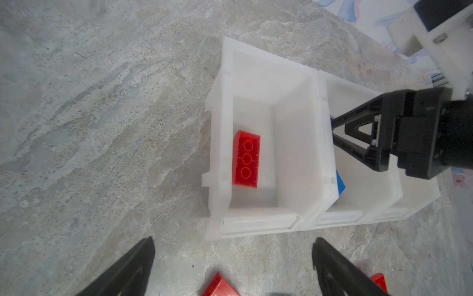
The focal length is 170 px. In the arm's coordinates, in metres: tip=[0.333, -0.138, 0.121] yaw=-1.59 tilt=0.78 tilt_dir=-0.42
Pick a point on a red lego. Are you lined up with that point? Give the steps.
Red lego: at (247, 141)
Spot straight below the gripper: (197, 220)
Gap right in the image ~ 0.054 m
Gap up in the image ~ 0.088 m
Image right, in the arm's axes = (cos(yaw), sin(yaw)) = (cos(-1.59), sin(-1.59)) = (-0.019, -1.000)
Image up, in the arm's axes = (-sin(yaw), cos(yaw)) = (1.000, -0.019)
Move = gap right * image right + gap up * image up = 0.054 * (-0.019, -1.000) + 0.088 * (1.000, -0.019) = (0.087, -0.056) m
Goal = tip + move = (0.333, -0.138) + (0.087, -0.056) = (0.420, -0.194) m
Distance to move = sqrt(0.087**2 + (-0.056)**2) = 0.103 m
Lined up (within 0.02 m)? 0.103 >= 0.02, so no
